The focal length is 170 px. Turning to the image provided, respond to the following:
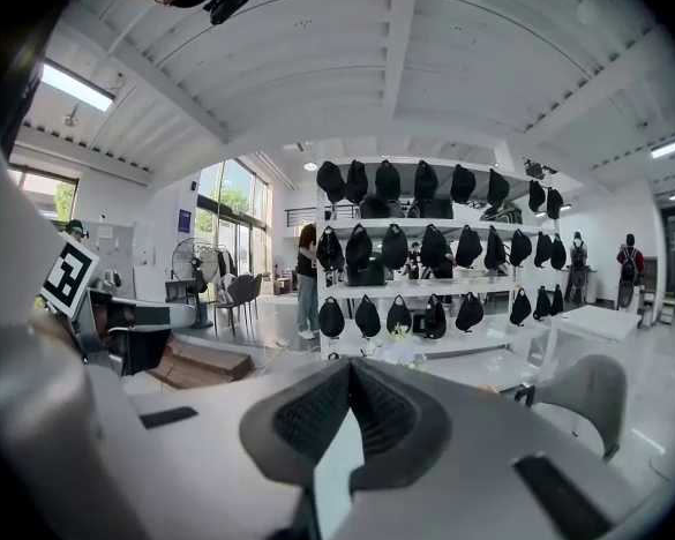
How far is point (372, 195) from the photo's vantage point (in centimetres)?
119.2

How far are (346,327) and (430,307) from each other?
0.728 m

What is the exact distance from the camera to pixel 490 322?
124.2 centimetres

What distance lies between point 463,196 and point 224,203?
5.762 metres

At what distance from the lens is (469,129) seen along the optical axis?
1379 mm

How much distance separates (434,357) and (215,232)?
555.6 centimetres

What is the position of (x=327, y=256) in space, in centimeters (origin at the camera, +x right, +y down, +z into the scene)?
(-6.3, -7.9, 104.2)

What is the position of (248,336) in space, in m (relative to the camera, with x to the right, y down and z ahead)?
(-1.263, 0.924, 2.251)

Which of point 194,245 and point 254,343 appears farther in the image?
point 194,245

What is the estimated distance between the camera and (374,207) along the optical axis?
1.175 m

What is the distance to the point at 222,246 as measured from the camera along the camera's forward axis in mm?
4497

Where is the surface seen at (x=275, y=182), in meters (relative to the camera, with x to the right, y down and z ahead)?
(-2.453, -3.375, 6.267)

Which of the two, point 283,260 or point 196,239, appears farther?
point 283,260

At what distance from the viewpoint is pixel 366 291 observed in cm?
104.8

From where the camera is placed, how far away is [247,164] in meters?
5.309

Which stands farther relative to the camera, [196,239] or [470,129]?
[196,239]

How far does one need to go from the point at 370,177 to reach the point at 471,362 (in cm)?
195.7

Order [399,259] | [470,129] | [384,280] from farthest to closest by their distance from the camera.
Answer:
[470,129] > [384,280] > [399,259]

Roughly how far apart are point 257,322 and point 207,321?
932 mm

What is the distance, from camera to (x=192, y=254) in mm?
3185

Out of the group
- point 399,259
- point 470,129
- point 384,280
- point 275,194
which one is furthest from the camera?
point 275,194

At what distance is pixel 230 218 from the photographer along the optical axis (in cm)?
483.9

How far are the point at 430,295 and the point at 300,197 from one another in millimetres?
6228
